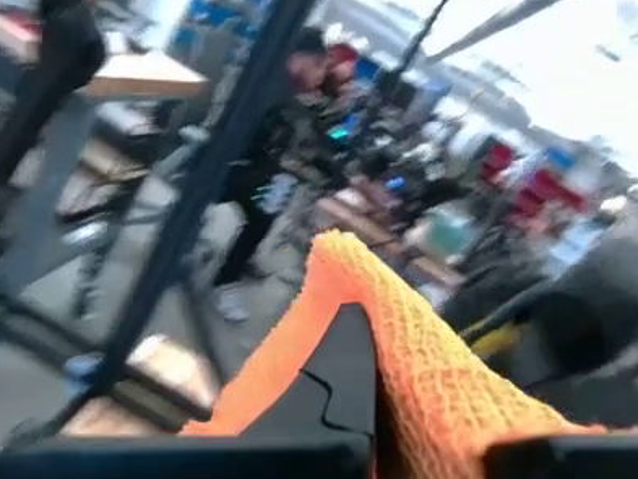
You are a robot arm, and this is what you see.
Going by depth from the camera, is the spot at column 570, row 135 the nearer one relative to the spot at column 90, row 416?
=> no
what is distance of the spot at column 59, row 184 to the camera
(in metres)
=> 1.30
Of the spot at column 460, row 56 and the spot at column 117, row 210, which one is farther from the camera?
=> spot at column 460, row 56
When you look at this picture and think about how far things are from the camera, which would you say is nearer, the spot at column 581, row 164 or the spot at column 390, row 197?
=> spot at column 390, row 197
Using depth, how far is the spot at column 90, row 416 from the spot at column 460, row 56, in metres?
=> 4.17
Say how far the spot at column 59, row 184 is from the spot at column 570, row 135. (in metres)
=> 4.03
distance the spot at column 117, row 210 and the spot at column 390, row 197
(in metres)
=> 1.21
